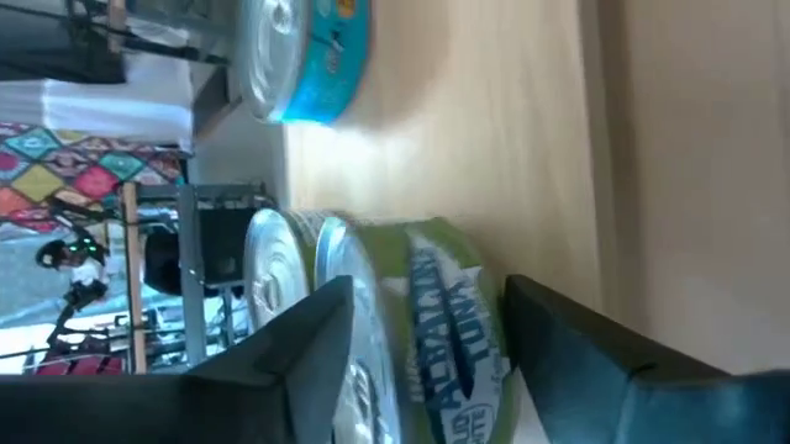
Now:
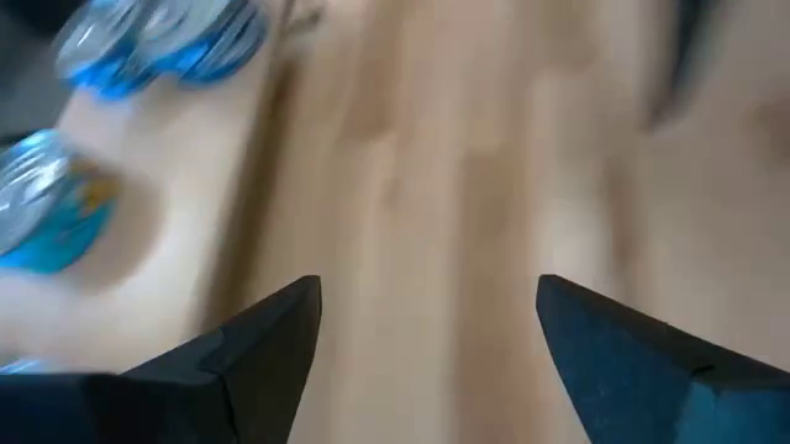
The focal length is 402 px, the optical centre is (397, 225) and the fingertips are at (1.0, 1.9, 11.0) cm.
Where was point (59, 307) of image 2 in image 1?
[368, 152]
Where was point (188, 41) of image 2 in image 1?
out of view
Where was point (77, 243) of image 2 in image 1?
[350, 70]
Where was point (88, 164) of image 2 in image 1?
out of view
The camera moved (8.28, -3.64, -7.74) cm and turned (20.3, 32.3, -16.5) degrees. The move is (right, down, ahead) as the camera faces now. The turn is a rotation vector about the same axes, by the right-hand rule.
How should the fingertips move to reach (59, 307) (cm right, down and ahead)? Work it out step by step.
Same point in image 1: (368, 152)
Lens distortion: small
Corrected for the turn = (368, 152) rotated by (-20.3, -32.3, 16.5) degrees = (109, 253)
Disparity in y = 253 - 307 = -54 px
Pixels from centre = 253 - 225 = 28 px
Depth = (focal length * move down - pixels from centre * move ahead) / disparity = (402 * (-3.64) - 28 * (-7.74)) / (-54) = (-1463.28 - (-216.72)) / (-54) = -1246.56 / (-54) = 23.1 cm
Right of the camera: about -19.7 cm
Down from the camera: about 4.8 cm
From the fingertips = (right, down, depth) - fingertips = (-19.7, 4.8, 23.1) - (1.0, 1.9, 11.0) = (-20.7, 2.9, 12.1) cm
Would the fingertips close on that exact spot? no
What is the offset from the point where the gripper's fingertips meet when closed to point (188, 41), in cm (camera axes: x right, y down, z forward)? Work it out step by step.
Same point in image 1: out of view, so can't triangulate
Estimated depth: about 24.0 cm
Right of the camera: about -12.7 cm
Down from the camera: about -11.2 cm
From the fingertips = (right, down, depth) - fingertips = (-12.7, -11.2, 24.0) - (1.0, 1.9, 11.0) = (-13.7, -13.1, 13.0) cm
Would the fingertips close on that exact spot? no
